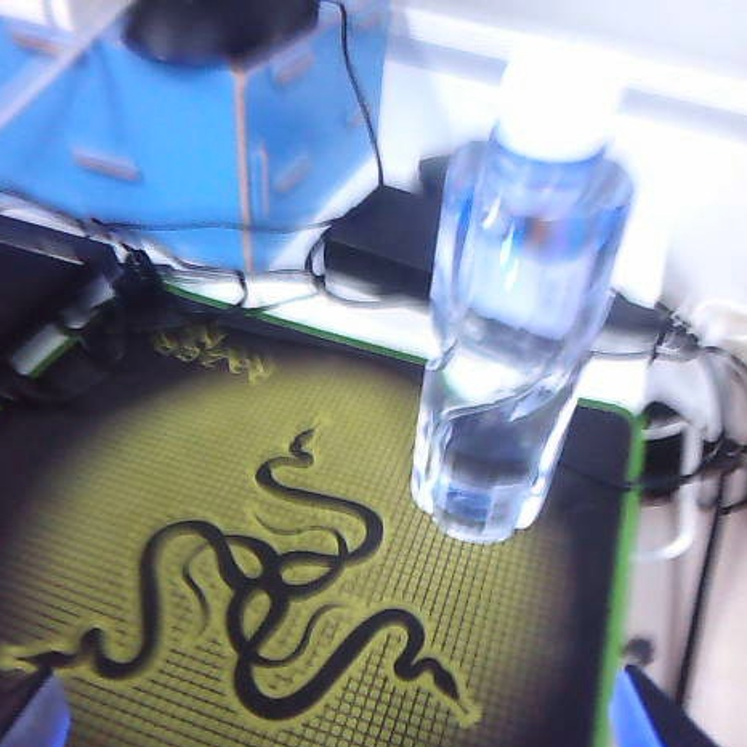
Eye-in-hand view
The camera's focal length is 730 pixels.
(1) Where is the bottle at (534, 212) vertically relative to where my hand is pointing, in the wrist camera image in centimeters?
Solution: Up by 1.5 centimeters
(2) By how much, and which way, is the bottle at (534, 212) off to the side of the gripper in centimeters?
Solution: Right by 4.2 centimeters
